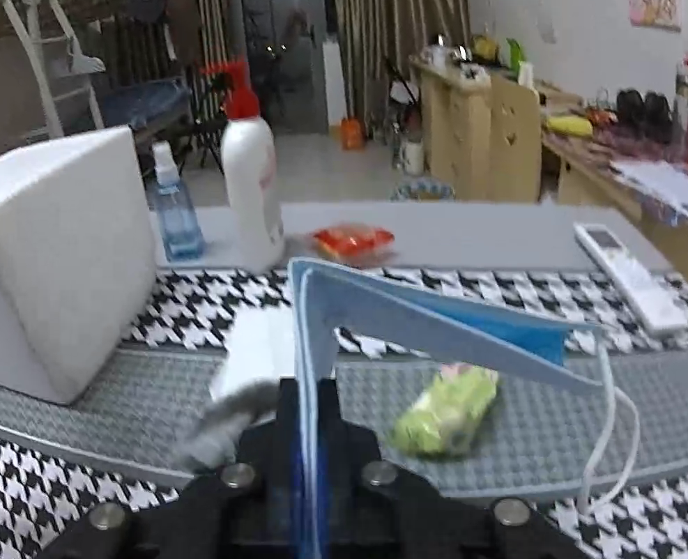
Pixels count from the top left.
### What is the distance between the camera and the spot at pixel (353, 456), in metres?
The depth is 0.087 m.

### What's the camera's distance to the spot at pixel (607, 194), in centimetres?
Roughly 69.1 cm from the viewpoint.

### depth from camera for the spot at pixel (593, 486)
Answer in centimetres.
Looks like 20.3 cm.

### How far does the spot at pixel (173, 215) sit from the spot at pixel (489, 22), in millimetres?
About 3138 mm apart.

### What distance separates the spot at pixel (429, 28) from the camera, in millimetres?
3214 mm, roughly.

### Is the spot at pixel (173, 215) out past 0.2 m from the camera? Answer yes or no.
yes

